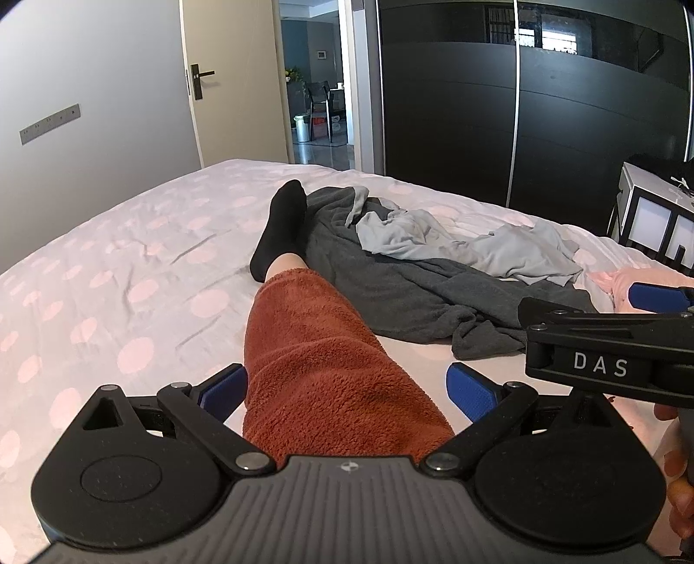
- Which of the two, the crumpled dark grey garment located at (390, 286) or the bed located at (108, 277), is further from the camera?
- The bed.
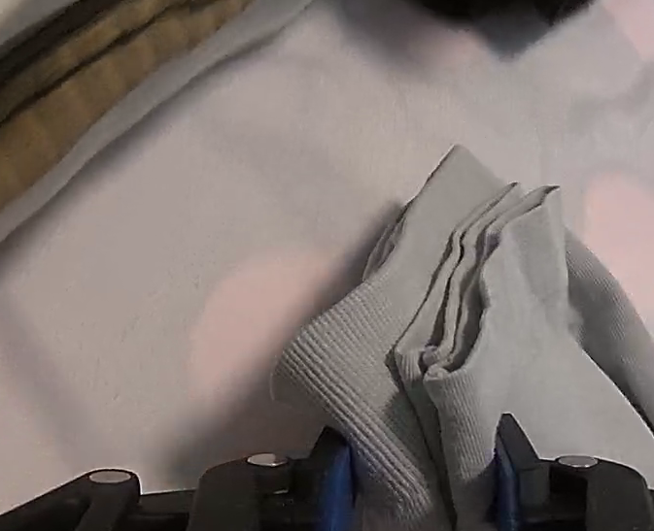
- Which of the two, point (441, 111) or point (174, 299), is further from the camera?
- Point (441, 111).
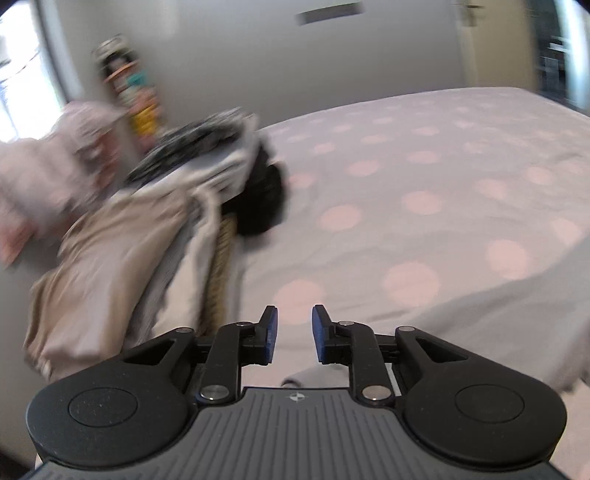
- Which of the two, the dotted bedspread located at (424, 222) or the beige garment located at (111, 266), is further from the camera?
- The dotted bedspread.
